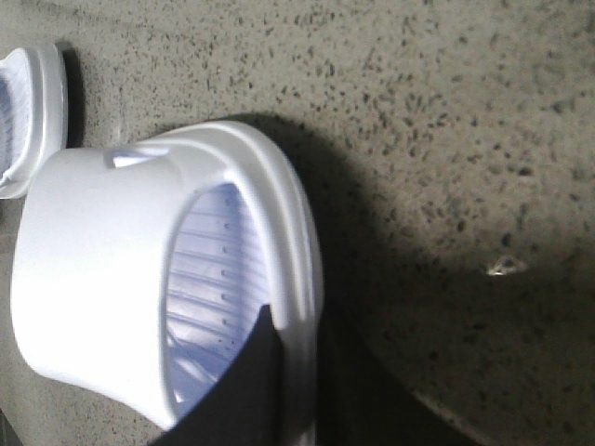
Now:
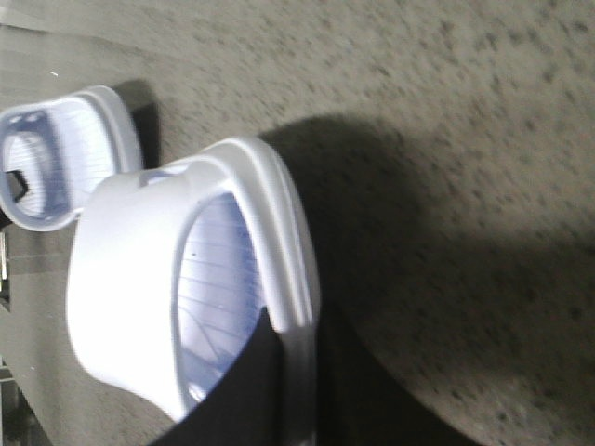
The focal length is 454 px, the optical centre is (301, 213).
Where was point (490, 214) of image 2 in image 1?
[421, 141]
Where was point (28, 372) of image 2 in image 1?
out of view
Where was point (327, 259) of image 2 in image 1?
hidden
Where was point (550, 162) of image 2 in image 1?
[483, 76]
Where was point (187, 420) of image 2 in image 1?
on the gripper
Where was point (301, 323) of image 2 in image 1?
moved
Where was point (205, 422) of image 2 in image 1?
on the gripper
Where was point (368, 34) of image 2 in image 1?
out of view
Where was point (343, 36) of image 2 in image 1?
out of view
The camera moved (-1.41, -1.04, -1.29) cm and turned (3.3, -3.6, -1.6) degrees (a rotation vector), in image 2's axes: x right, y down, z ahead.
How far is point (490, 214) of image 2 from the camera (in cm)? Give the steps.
In image 1: (421, 141)
Lens distortion: small
With the camera's turn undone = (421, 141) rotated by (-3.3, 3.6, 1.6) degrees = (453, 170)
Parallax in y = 170 - 214 = -44 px
Pixels from centre = 170 - 213 = -43 px
Depth = (focal length · move down - pixels from centre · move ahead) / parallax = (454 · (-1.04) - (-43) · (-1.29)) / (-44) = (-472.16 - 55.47) / (-44) = -527.63 / (-44) = 12.0 cm
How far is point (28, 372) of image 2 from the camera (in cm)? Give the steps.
In image 1: out of view, so can't triangulate
Depth ≈ 68.1 cm
